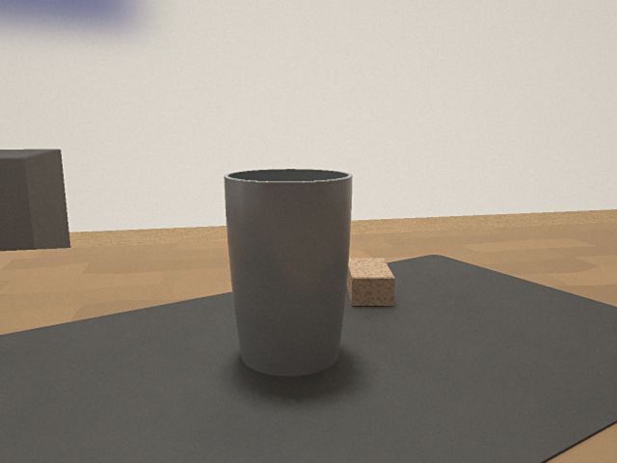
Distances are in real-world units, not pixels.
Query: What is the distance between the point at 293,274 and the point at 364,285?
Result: 14cm.
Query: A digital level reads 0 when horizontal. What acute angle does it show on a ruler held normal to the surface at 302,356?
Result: 7°.
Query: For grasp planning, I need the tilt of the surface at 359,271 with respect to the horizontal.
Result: 0°.
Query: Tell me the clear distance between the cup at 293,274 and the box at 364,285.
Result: 6cm.
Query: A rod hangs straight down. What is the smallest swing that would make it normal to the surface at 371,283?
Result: 89°.
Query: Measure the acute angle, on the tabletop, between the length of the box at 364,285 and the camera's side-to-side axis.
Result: 90°.
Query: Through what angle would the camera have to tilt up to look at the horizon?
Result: 12°.
